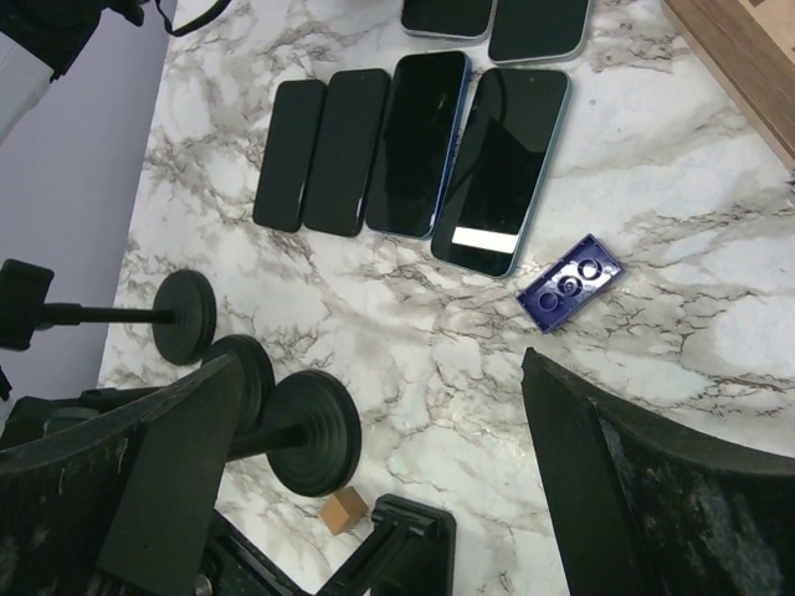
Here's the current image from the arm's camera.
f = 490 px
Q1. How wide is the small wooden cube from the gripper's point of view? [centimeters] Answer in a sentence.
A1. The physical width of the small wooden cube comes out to 3.3 cm.

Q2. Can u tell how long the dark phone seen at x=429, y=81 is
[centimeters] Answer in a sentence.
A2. Along its longest axis, the dark phone seen at x=429, y=81 measures 14.5 cm.

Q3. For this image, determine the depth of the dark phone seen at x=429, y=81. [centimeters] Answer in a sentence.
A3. From where the picture was taken, the dark phone seen at x=429, y=81 is about 38.6 cm away.

